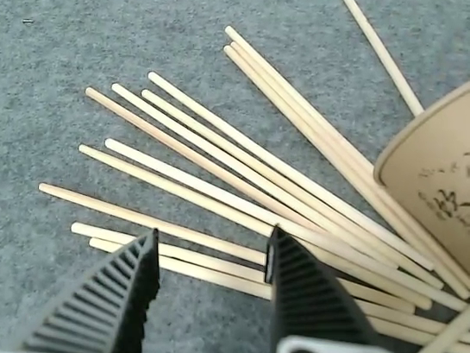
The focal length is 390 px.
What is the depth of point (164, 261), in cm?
18.6
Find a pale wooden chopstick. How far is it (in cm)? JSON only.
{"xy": [296, 176], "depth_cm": 20.1}
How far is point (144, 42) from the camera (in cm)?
28.0
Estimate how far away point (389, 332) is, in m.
0.159
